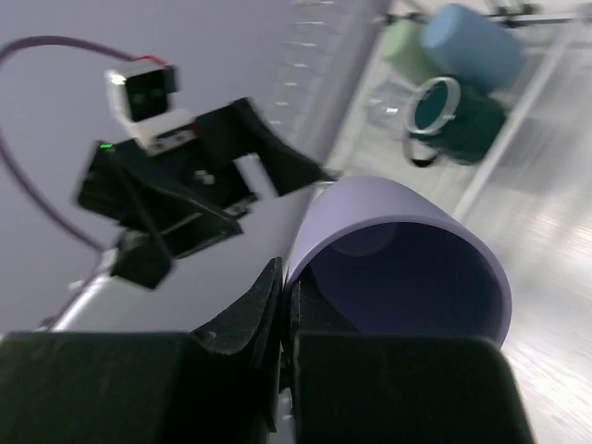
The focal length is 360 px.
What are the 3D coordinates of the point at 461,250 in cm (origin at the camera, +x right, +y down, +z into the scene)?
(6.3, 1.2, 14.4)

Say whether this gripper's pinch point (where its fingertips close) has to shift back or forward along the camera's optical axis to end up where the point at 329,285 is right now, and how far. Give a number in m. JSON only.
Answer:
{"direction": "forward", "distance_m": 0.033}

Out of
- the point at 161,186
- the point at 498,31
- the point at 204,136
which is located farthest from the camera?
the point at 498,31

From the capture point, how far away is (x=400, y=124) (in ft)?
1.627

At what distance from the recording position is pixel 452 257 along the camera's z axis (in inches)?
6.05

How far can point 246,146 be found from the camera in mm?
339

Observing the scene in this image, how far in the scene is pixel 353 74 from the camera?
2.695ft

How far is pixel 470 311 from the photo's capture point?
138 mm

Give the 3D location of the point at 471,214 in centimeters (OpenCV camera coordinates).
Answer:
(22.8, -0.8, 49.0)

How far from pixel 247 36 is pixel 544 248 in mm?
642

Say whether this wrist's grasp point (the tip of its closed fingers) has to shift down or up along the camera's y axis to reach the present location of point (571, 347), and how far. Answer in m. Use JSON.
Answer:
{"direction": "down", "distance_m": 0.107}

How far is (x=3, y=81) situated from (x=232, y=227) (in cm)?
62.2

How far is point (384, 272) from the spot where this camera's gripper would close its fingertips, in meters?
0.065

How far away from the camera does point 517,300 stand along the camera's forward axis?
0.410 metres

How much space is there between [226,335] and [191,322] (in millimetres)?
889

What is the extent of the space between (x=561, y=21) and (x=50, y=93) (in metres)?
0.755

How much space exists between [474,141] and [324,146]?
479 millimetres

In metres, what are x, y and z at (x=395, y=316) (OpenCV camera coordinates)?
(0.042, 0.044, 0.165)

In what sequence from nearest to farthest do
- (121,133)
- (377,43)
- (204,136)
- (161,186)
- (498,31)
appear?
(161,186)
(204,136)
(498,31)
(121,133)
(377,43)

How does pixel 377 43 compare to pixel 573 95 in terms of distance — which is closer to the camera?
pixel 573 95

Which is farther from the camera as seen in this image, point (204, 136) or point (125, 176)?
point (204, 136)

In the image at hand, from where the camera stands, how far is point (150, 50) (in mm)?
668

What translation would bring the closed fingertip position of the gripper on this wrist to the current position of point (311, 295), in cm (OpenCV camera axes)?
(0.7, 0.2, -4.9)

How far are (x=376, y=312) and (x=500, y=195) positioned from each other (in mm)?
370

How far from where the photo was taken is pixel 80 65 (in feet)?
2.065

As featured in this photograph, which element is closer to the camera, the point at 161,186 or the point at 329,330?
the point at 329,330

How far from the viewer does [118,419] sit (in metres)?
0.029
